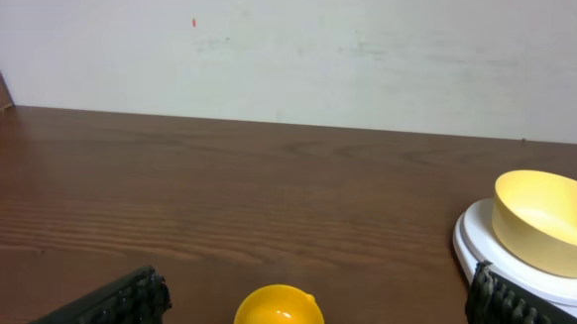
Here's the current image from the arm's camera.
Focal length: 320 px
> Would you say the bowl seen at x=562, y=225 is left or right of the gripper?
Right!
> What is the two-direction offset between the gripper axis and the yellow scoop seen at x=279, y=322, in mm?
You'd move 31 mm left and 138 mm down.
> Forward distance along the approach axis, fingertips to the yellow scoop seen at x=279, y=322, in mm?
Roughly 101 mm.
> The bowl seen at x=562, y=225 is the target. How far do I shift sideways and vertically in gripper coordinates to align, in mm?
The gripper should go 251 mm right and 120 mm down.
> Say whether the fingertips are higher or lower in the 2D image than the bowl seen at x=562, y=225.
The fingertips are lower in the 2D image.
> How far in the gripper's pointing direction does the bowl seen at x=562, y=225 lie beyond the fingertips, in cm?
20.4 cm from the fingertips.
